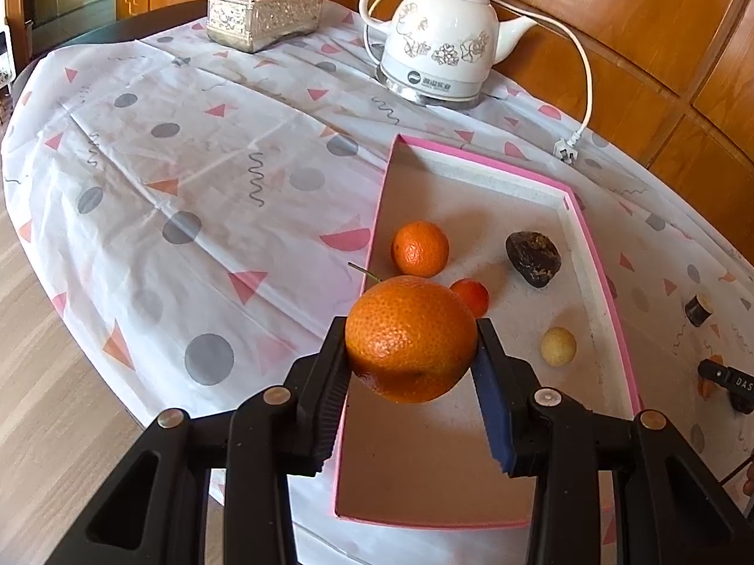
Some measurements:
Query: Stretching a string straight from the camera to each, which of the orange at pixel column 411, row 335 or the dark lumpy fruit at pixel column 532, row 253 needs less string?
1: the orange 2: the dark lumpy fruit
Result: 1
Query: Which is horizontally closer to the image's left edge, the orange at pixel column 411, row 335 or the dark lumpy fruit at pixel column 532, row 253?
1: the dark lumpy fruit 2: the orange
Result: 2
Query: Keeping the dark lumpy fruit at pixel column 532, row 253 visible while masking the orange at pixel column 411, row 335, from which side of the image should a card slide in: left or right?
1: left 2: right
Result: 1
